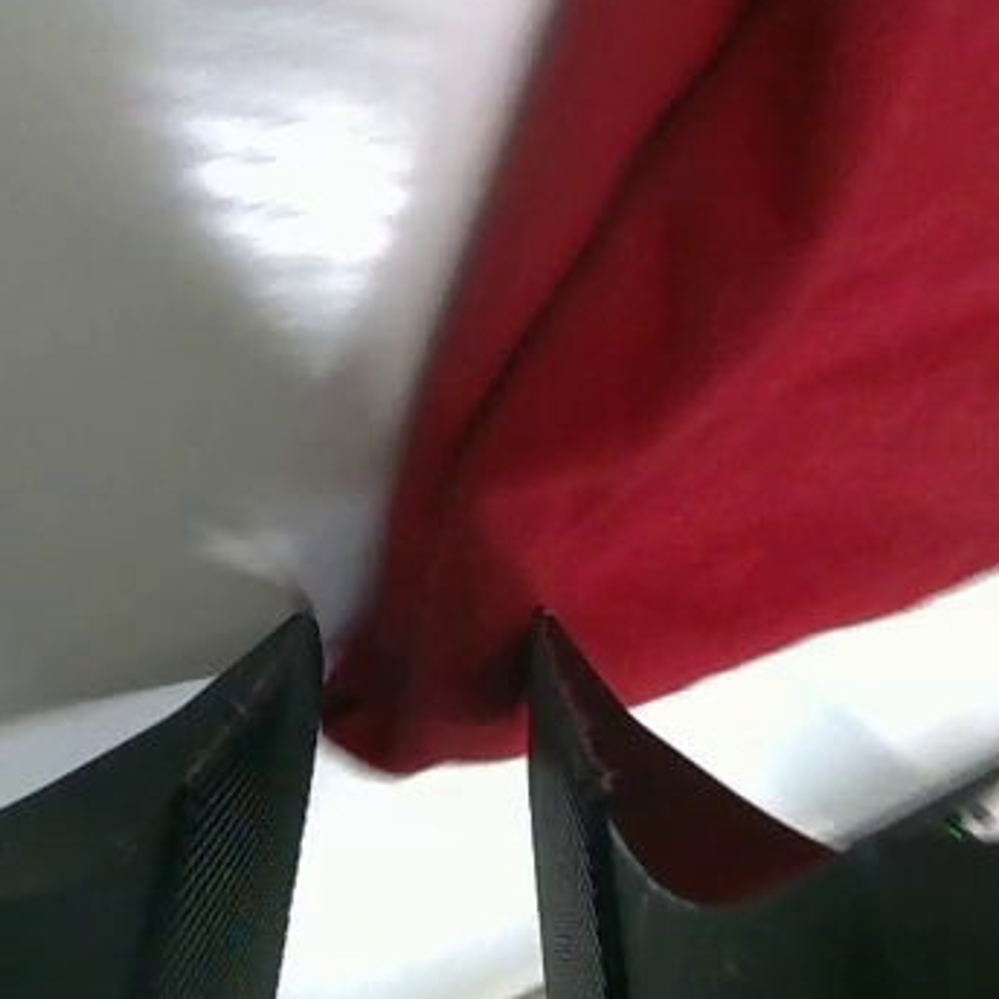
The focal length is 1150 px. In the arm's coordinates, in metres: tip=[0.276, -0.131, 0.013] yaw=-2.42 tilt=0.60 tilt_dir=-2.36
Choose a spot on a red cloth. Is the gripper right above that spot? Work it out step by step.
Red cloth: at (948, 166)
Where the gripper would land: (409, 624)
Error right in the image ~ 0.077 m
Error up in the image ~ 0.045 m
Image right, in the arm's axes = (cos(yaw), sin(yaw)) = (cos(-2.42), sin(-2.42)) = (-0.751, -0.661)
Image up, in the arm's axes = (-sin(yaw), cos(yaw)) = (0.661, -0.751)
Move = error right * image right + error up * image up = 0.077 * (-0.751, -0.661) + 0.045 * (0.661, -0.751) = (-0.028, -0.085) m
Target = tip + move = (0.276, -0.131) + (-0.028, -0.085) = (0.248, -0.216) m
Distance to move = sqrt((-0.028)**2 + (-0.085)**2) = 0.089 m
Lined up (within 0.02 m)? 0.089 >= 0.02, so no
